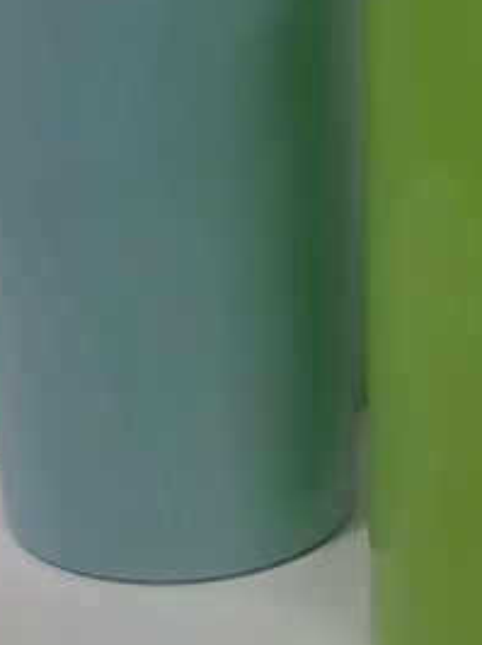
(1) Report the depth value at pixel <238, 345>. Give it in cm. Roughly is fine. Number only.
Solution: 32
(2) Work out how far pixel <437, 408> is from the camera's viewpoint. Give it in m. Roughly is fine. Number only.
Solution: 0.23
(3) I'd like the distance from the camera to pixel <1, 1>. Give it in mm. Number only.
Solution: 287
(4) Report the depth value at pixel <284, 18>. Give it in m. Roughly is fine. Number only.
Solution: 0.29
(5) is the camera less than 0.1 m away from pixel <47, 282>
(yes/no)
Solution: No.
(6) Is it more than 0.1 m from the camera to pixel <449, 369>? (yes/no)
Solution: Yes.
